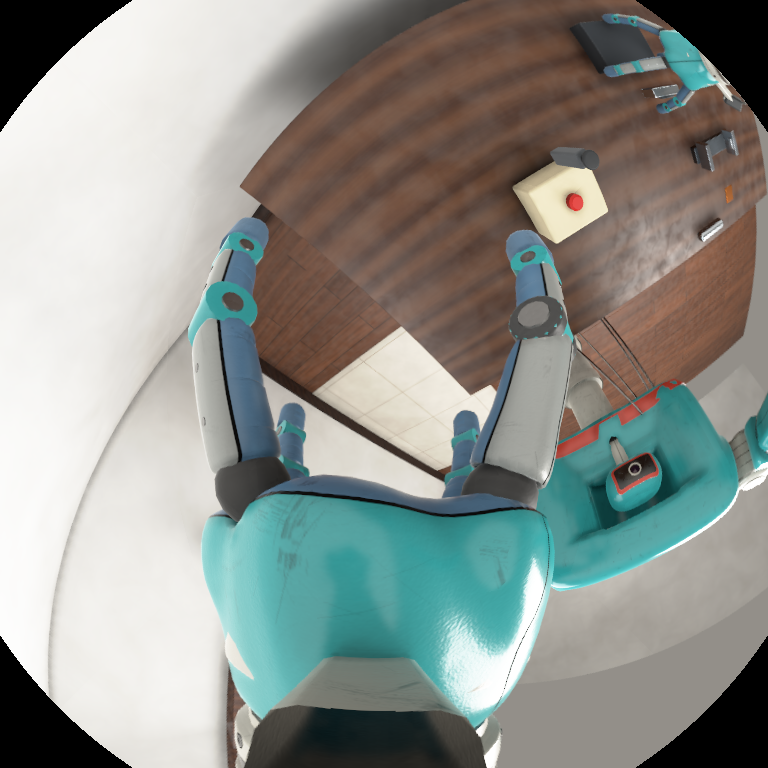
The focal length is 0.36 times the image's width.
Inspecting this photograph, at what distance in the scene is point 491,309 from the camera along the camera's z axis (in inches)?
15.98

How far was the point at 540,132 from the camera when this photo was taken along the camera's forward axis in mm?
205

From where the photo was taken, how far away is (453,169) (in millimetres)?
262

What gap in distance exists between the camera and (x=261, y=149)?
0.47 metres

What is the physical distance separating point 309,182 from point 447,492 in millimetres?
366

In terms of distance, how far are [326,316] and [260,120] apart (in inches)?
42.82

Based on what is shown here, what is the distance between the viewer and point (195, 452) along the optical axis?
104.6 cm

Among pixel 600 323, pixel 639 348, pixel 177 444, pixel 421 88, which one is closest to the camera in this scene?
pixel 421 88

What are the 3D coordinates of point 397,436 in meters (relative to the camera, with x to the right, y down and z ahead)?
(0.107, 0.416, 2.165)

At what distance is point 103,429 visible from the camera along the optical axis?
0.62m

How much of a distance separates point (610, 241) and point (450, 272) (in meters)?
0.28

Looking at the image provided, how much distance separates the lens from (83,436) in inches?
17.72

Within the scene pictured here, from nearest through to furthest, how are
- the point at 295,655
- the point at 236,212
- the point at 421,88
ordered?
1. the point at 295,655
2. the point at 421,88
3. the point at 236,212

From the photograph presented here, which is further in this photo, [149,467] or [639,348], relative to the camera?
[639,348]

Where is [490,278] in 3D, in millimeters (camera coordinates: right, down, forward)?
(158, -156, 368)

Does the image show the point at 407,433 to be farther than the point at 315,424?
Yes

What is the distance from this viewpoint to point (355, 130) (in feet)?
0.75

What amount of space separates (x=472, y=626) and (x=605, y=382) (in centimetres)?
240.4

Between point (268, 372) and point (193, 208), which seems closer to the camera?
point (193, 208)

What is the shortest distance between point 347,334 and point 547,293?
1.48 meters

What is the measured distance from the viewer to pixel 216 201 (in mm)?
519

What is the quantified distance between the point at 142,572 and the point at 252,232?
127.5 centimetres

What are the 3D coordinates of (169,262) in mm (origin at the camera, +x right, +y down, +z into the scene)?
(-564, -320, 524)
